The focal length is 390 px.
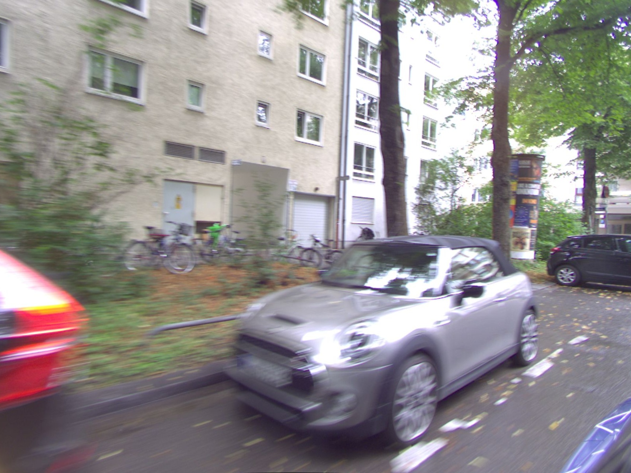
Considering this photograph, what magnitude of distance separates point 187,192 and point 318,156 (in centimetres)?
690

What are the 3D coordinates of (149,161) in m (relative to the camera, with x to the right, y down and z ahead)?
(-5.63, -2.43, 12.91)

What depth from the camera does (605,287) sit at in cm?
1082

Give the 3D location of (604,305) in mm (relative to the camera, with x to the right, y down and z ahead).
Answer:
(5805, 1328, 8245)

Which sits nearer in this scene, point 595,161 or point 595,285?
point 595,285

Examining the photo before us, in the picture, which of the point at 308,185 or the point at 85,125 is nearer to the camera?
the point at 85,125

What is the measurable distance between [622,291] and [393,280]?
27.9 ft

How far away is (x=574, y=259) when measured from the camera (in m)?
11.3

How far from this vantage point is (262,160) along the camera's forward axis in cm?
1625

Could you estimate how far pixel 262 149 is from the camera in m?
16.2

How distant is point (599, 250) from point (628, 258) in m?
0.63

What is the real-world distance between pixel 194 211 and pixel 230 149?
282 centimetres

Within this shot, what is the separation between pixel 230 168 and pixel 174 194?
16.8 feet

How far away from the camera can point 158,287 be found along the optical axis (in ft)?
23.2

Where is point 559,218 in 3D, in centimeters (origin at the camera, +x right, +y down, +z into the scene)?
(1014, -72, 1695)

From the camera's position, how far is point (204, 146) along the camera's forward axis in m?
14.3

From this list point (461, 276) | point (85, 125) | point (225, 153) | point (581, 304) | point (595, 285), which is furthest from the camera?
point (225, 153)

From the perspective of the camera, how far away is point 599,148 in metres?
20.9

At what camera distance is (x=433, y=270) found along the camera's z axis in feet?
17.4

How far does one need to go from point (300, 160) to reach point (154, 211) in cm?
711

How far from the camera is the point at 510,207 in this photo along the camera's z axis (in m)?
12.9

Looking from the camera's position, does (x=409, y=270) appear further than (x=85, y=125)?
No

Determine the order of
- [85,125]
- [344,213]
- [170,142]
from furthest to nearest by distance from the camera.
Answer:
[344,213]
[170,142]
[85,125]
